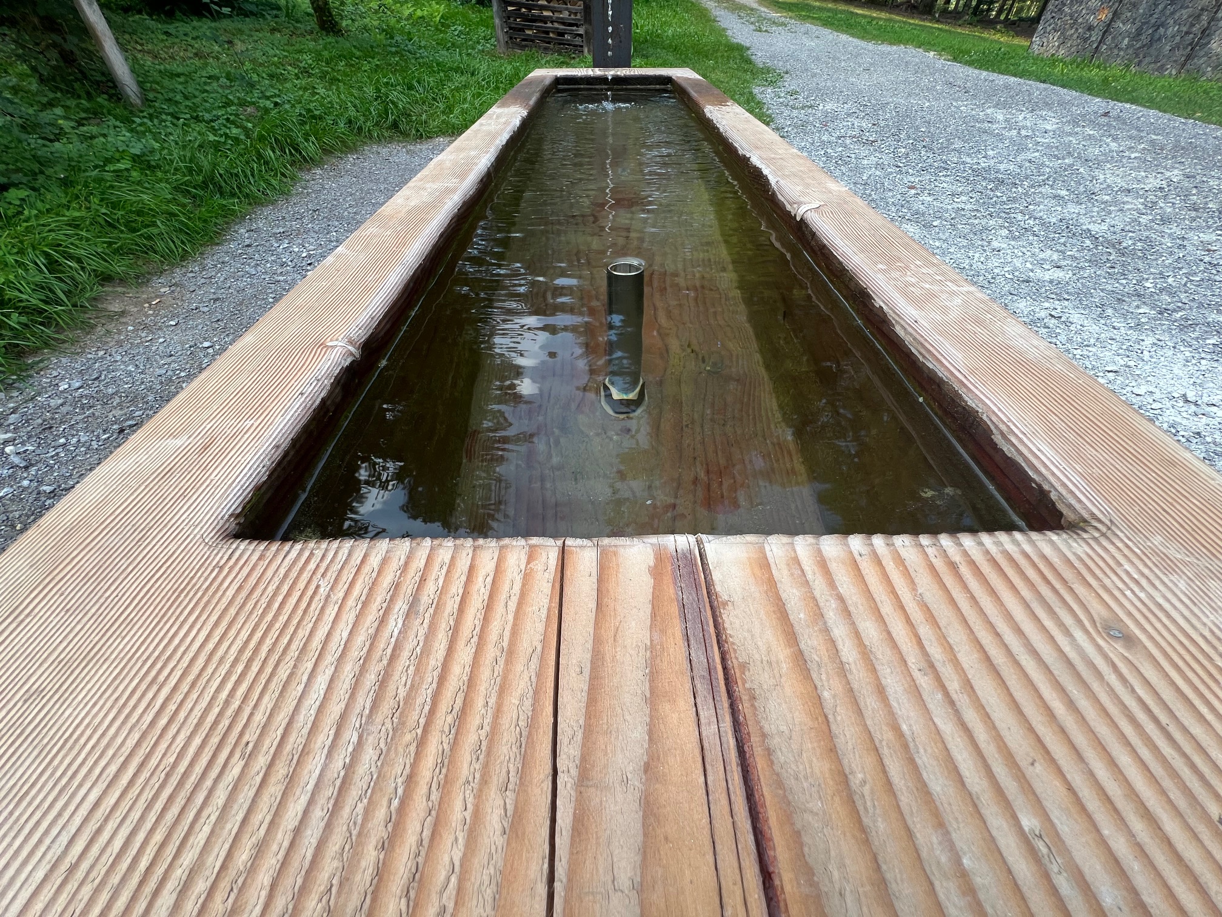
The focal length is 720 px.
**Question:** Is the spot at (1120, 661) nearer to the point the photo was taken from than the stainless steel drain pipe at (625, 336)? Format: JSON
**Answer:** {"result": true}

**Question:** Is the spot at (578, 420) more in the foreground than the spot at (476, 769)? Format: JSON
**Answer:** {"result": false}

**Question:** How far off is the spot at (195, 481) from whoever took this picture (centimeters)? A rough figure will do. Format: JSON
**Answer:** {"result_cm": 54}

